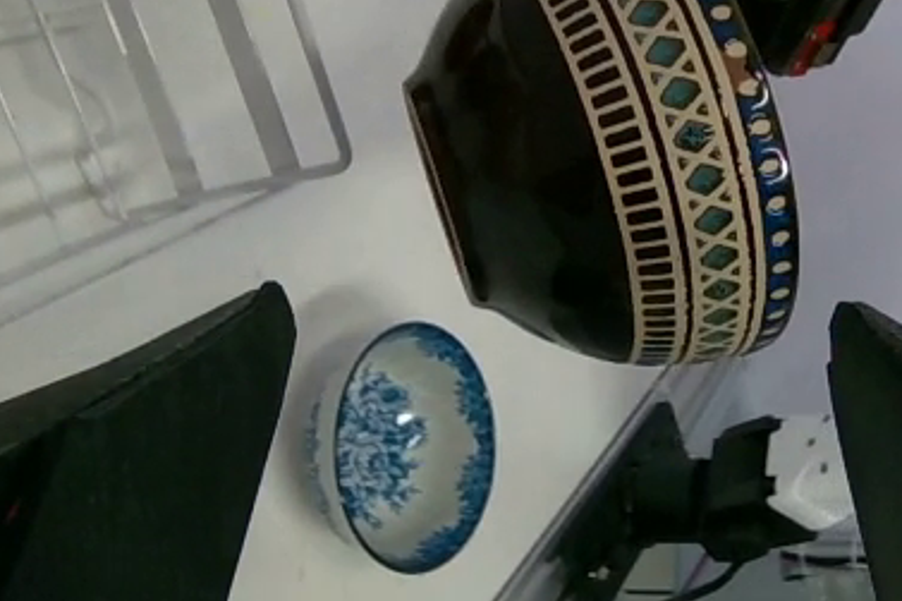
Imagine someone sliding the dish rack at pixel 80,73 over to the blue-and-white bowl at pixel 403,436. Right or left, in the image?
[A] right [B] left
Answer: [A] right
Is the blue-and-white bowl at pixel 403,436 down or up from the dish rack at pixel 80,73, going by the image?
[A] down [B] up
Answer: [A] down
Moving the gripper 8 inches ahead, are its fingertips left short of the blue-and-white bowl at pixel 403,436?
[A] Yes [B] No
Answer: [B] No
